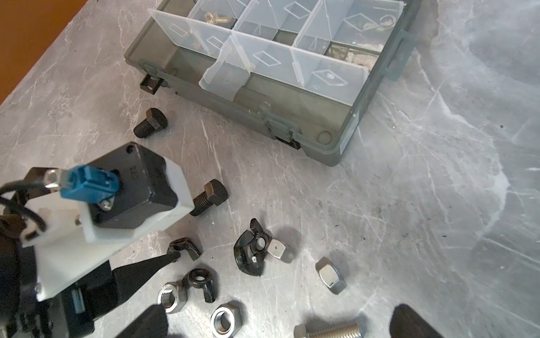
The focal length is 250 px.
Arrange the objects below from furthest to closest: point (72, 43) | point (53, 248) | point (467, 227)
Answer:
1. point (72, 43)
2. point (467, 227)
3. point (53, 248)

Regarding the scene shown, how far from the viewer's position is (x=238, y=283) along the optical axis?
228 mm

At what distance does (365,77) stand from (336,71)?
2.6 centimetres

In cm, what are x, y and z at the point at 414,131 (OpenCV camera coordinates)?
(13.1, -3.2, 22.1)

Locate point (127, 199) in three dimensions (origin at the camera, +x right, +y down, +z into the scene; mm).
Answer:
(-69, 14, 122)

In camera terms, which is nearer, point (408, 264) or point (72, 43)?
point (408, 264)

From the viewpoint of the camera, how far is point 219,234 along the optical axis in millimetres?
251

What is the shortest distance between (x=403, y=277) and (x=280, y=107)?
19.3 cm

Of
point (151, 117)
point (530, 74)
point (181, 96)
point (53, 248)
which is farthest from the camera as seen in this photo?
point (181, 96)

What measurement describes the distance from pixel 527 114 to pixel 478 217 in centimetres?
9.3

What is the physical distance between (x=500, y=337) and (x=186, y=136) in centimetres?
33.2

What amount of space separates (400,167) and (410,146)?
2.1 centimetres

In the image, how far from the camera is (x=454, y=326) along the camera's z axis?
16.7 cm

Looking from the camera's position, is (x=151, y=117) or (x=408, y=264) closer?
(x=408, y=264)

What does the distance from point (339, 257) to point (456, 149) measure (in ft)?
0.432

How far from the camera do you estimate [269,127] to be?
0.225 metres

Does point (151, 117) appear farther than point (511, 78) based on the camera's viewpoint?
Yes

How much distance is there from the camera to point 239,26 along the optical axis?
0.850 feet

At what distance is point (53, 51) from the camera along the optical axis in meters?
0.499

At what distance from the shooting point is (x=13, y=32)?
0.491 m

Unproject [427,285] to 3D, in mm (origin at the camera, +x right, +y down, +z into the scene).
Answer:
(119, 82, 180)

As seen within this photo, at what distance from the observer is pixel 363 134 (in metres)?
0.236

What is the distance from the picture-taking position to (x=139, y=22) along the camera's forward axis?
0.431 metres
